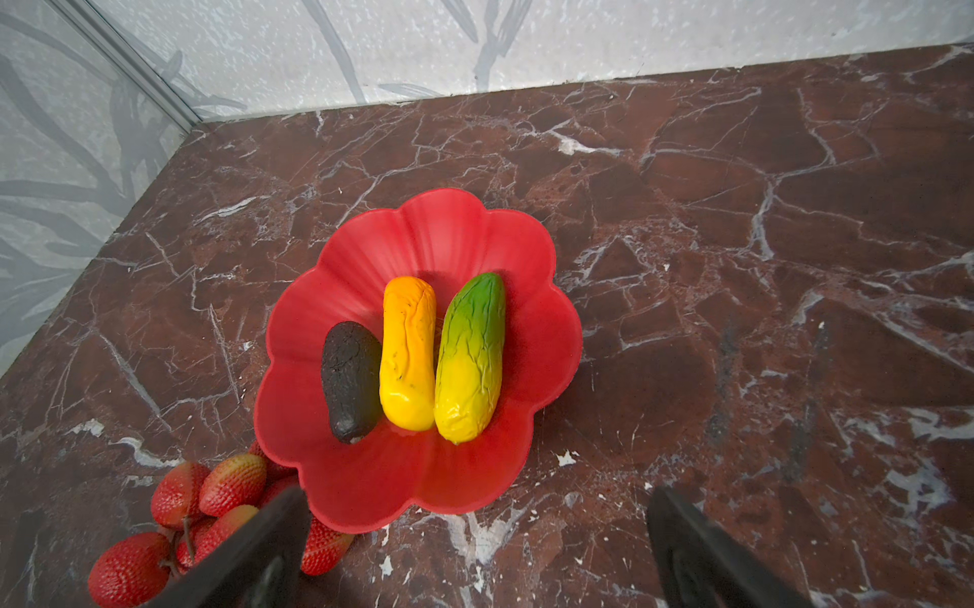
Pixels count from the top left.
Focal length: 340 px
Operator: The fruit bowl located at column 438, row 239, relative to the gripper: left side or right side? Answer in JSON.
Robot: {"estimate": "left"}
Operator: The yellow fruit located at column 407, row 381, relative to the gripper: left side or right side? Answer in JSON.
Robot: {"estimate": "left"}
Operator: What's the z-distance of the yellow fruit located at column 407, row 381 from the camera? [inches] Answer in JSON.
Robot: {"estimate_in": 9.7}
